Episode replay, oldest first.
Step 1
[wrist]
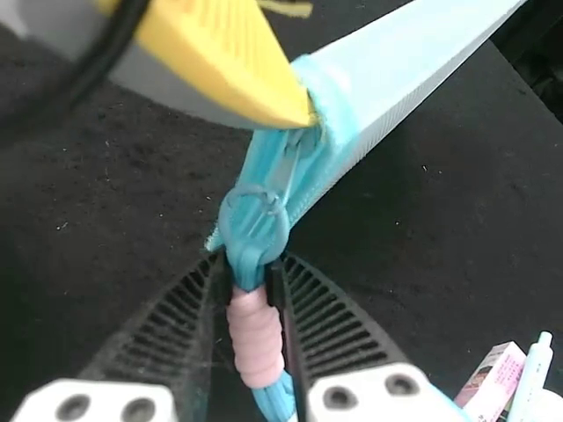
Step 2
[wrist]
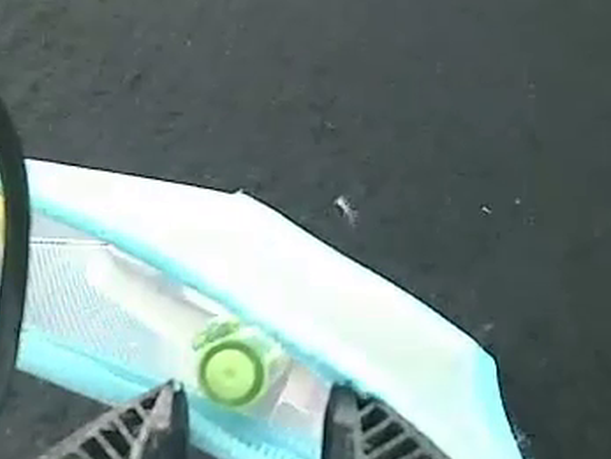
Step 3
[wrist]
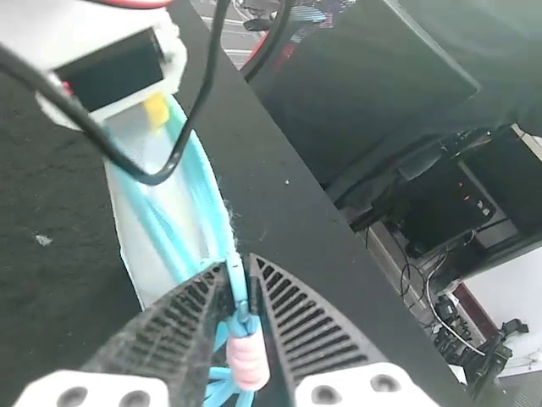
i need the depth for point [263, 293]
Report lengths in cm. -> 11.1 centimetres
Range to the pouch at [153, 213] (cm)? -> 16.3 centimetres
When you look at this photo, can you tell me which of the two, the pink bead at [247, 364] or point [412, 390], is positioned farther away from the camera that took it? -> the pink bead at [247, 364]
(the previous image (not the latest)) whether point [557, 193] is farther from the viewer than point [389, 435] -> yes
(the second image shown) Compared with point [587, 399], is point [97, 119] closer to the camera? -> no
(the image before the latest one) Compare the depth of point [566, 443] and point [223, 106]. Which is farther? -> point [223, 106]
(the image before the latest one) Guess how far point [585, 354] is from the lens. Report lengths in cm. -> 30.0 centimetres
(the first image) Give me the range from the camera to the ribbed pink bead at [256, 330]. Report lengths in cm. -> 13.0 centimetres
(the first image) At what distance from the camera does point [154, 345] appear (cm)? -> 8.8 centimetres
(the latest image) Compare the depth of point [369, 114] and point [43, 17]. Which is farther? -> point [369, 114]
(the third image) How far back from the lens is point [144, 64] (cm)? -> 13.1 centimetres
